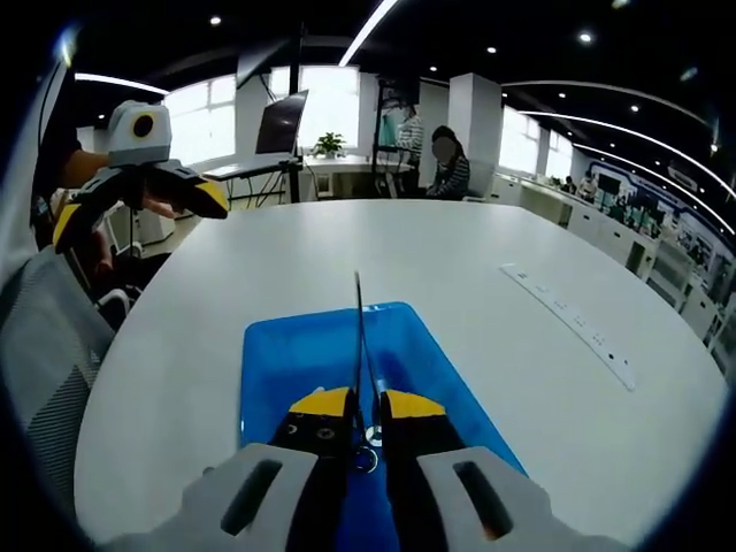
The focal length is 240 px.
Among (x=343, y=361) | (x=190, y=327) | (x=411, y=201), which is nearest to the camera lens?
(x=343, y=361)

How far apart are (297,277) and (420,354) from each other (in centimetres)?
20.6

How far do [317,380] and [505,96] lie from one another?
558.8 cm

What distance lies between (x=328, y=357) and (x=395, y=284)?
0.496 ft

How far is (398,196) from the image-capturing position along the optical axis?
2237mm

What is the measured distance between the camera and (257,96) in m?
2.927

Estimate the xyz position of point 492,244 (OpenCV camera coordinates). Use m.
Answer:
(0.255, -0.076, 0.454)

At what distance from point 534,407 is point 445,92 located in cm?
524.4

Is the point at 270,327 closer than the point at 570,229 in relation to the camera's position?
Yes

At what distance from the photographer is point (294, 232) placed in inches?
17.58

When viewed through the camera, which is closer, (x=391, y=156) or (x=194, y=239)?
(x=194, y=239)

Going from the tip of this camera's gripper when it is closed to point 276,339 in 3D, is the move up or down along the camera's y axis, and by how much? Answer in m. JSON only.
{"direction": "up", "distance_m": 0.021}

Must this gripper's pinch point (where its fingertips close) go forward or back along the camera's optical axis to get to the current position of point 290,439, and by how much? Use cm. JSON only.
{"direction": "back", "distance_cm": 6.3}

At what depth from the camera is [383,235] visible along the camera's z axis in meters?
0.454

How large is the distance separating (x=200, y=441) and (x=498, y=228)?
2.237 ft

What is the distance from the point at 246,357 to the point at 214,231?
1.508 ft

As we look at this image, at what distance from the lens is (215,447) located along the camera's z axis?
11.2 cm

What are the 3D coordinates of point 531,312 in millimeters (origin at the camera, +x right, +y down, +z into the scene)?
(210, 40, 262)

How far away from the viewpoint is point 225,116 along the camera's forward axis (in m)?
2.936

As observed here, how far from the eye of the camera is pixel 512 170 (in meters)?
4.231

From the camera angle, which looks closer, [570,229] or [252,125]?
[570,229]

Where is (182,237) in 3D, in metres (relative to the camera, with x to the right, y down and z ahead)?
(-2.357, -0.548, 2.345)

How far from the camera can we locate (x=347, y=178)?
108.82 inches

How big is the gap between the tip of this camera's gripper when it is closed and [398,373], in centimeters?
5.9

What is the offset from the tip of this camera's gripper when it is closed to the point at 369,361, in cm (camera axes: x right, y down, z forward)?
(-0.4, 0.2, 5.8)

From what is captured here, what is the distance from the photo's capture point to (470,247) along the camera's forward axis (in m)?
0.427

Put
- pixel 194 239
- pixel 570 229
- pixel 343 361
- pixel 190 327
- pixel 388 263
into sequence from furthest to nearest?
pixel 570 229 > pixel 194 239 > pixel 388 263 > pixel 190 327 > pixel 343 361
